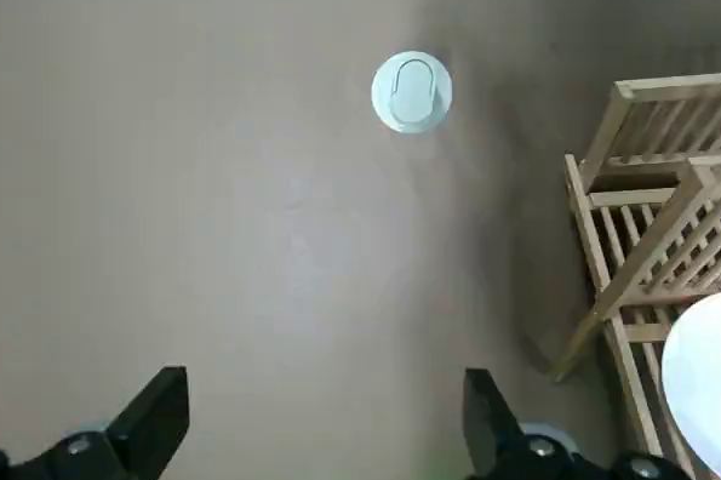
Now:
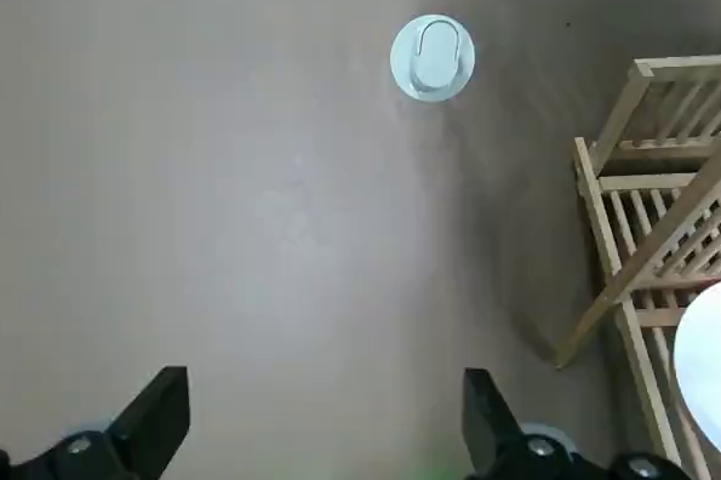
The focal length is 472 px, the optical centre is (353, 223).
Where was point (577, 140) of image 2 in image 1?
[567, 157]
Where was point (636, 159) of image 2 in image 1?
[628, 174]
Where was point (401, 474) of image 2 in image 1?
out of view
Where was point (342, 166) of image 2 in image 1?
[338, 188]
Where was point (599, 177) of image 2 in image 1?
[589, 193]
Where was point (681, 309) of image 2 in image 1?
[670, 324]
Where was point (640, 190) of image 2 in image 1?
[630, 206]
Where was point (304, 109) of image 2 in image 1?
[300, 134]
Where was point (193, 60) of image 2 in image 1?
[193, 89]
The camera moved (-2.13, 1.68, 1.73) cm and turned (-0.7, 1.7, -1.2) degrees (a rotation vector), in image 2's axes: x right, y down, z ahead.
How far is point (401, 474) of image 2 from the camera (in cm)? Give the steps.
Same point in image 1: out of view, so can't triangulate
Estimated depth ~ 67.0 cm
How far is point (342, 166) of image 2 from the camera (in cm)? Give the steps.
Same point in image 1: (338, 188)
Lens distortion: small
Corrected for the turn = (338, 188) rotated by (0.7, -1.7, 1.2) degrees = (325, 182)
Shift in x = 325 - 342 = -17 px
Pixels from centre = 325 - 353 = -28 px
Depth = (focal length * move right - pixels from centre * move ahead) / shift = (472 * (-2.13) - (-28) * 1.73) / (-17) = (-1005.36 - (-48.44)) / (-17) = -956.92 / (-17) = 56.3 cm
